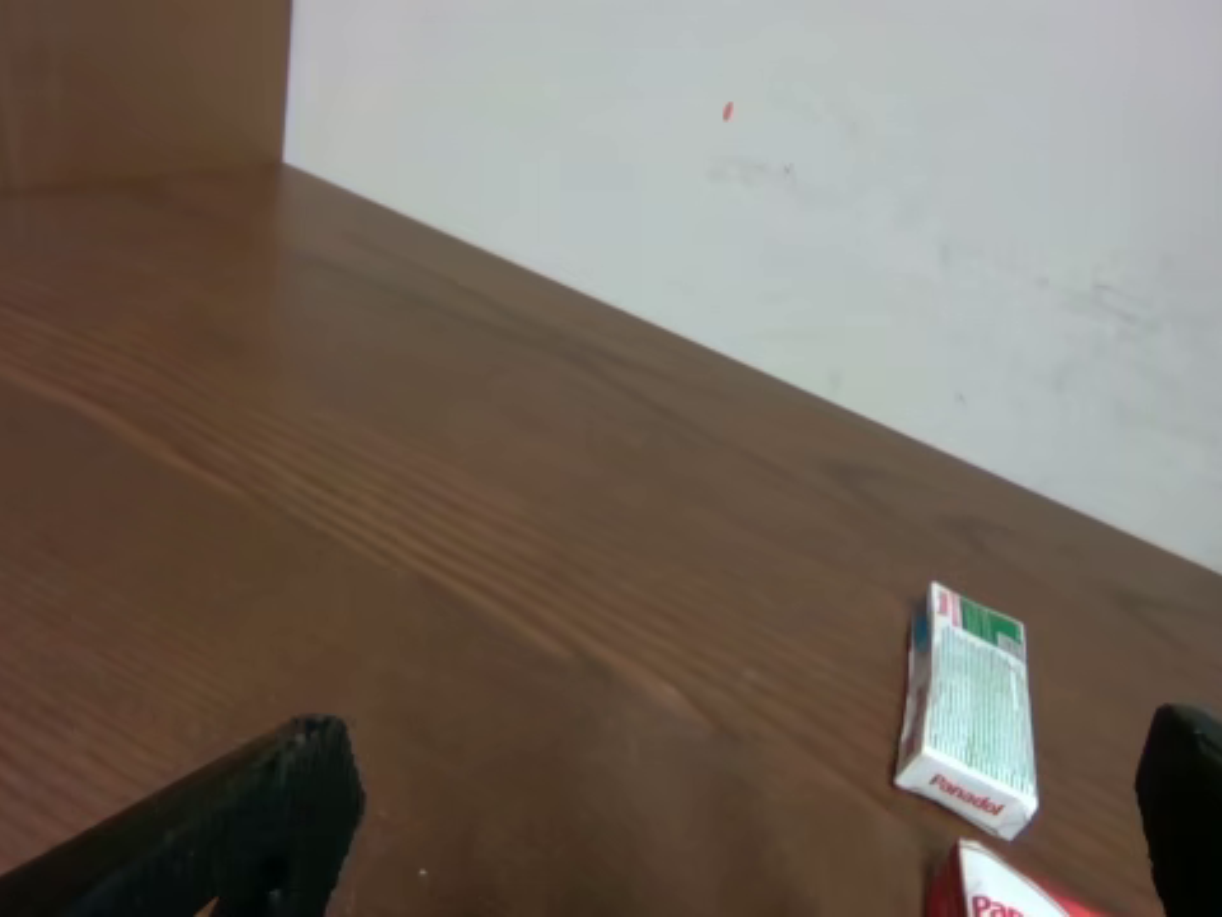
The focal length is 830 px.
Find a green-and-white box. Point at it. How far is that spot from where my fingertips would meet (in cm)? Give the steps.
Where the fingertips would meet: pixel (720, 753), depth: about 9.5 cm
Green-and-white box: pixel (968, 729), depth: about 32.7 cm
Ahead = object depth - fingertip depth = 32.7 - 9.5 = 23.2 cm
Right of the fingertips: about 9.6 cm
Down from the fingertips: about 7.3 cm
Straight-line distance = sqrt(ahead^2 + right^2 + down^2) = sqrt(23.2^2 + 9.6^2 + 7.3^2) = 26.1 cm
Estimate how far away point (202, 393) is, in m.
0.40
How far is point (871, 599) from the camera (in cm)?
43.3
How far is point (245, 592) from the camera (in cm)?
30.9
